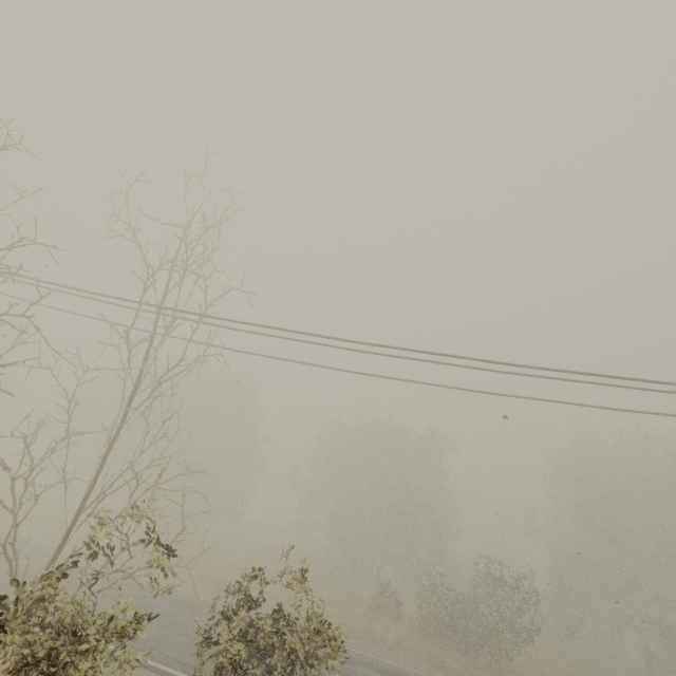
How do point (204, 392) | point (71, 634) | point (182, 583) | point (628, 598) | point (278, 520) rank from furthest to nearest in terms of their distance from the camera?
1. point (278, 520)
2. point (204, 392)
3. point (628, 598)
4. point (182, 583)
5. point (71, 634)

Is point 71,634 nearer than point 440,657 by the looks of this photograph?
Yes

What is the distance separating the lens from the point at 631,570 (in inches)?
1067

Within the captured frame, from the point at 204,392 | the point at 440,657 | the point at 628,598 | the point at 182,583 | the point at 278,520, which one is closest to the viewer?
the point at 440,657

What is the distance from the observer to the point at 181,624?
14945 millimetres

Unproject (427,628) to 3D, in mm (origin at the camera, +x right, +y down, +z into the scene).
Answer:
(5570, 18160, 21094)

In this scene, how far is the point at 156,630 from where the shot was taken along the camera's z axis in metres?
14.0

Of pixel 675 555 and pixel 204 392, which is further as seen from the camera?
pixel 204 392

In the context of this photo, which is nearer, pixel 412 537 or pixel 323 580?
pixel 323 580

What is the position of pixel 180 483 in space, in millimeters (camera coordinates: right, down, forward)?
(-12278, 11293, 26281)

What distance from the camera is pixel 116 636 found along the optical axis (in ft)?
14.9

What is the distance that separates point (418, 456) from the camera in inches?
1325

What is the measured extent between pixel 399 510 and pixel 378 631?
33.9 feet

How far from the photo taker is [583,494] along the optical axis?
34344 mm

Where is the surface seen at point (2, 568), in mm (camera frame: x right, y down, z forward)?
(-15642, 10765, 15766)

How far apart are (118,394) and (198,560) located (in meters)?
23.0

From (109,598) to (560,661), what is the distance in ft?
98.7

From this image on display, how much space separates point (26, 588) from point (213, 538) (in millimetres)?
33464
